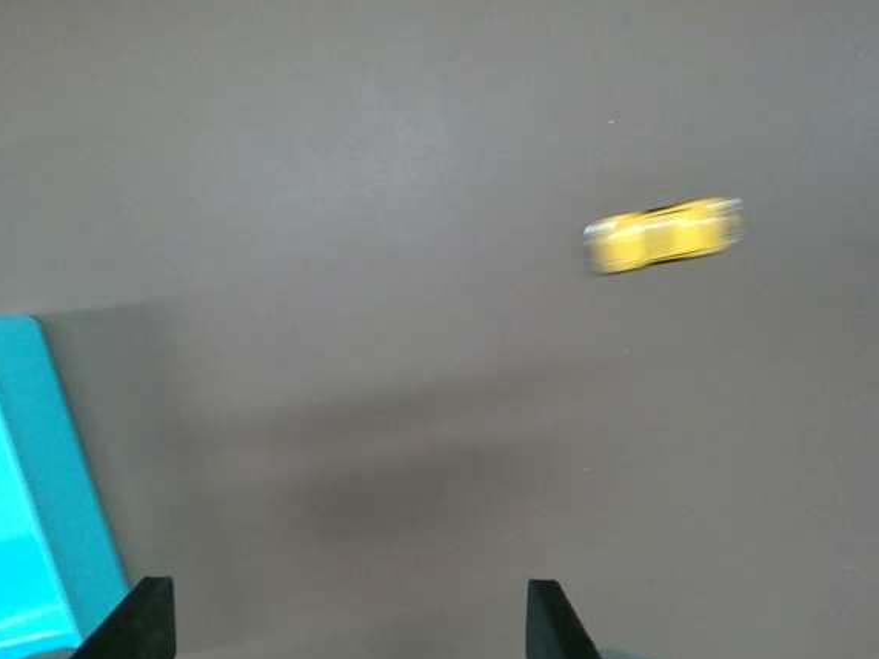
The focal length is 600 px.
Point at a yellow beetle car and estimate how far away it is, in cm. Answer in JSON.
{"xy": [624, 242], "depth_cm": 51.0}
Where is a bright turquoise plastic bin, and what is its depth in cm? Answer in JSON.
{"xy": [8, 573], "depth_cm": 56.2}
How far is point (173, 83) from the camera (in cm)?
48.1
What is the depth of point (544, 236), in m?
0.510
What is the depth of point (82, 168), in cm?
49.3
